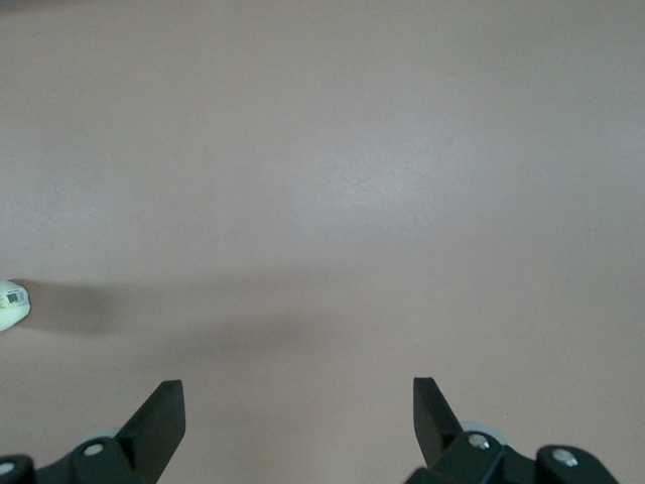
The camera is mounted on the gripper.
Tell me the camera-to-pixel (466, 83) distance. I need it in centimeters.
58.6 cm
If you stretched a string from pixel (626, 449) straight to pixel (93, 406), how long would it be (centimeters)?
85.8 cm
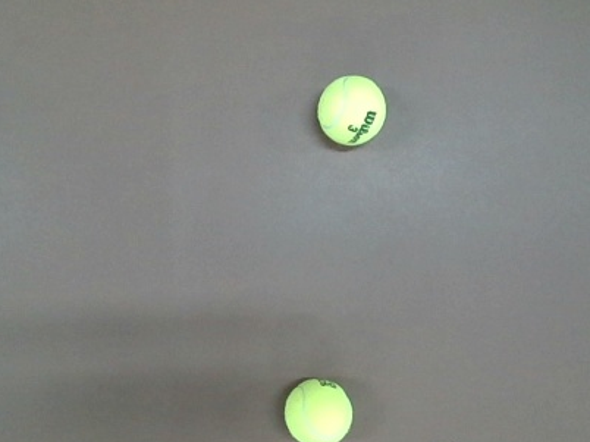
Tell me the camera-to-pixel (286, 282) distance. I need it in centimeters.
59.7 cm
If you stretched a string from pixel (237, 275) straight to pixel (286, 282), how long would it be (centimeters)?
5.3 cm
